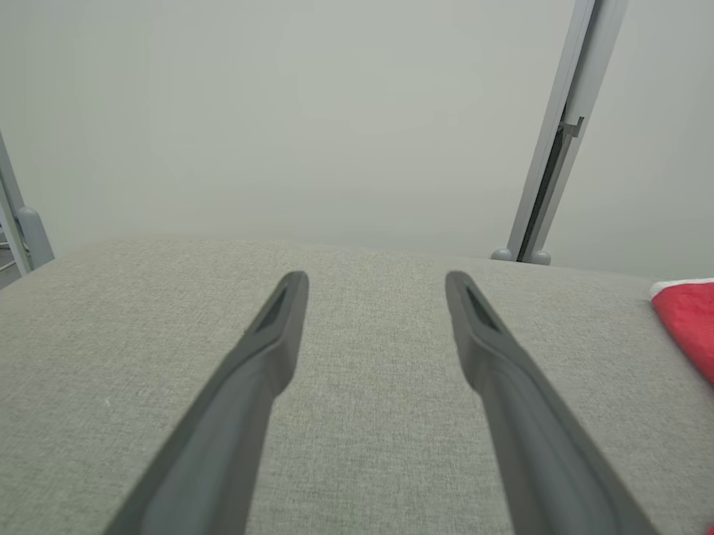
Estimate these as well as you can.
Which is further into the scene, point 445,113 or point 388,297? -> Point 445,113.
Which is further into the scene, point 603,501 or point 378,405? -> Point 378,405.
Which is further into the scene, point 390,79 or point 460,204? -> Point 460,204.
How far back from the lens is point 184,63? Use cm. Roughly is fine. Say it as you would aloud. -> Sixty-one centimetres.
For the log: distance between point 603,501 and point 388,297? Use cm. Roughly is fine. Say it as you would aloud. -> Twenty-eight centimetres.
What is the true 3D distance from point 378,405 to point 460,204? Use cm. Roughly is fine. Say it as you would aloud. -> Fifty-three centimetres.
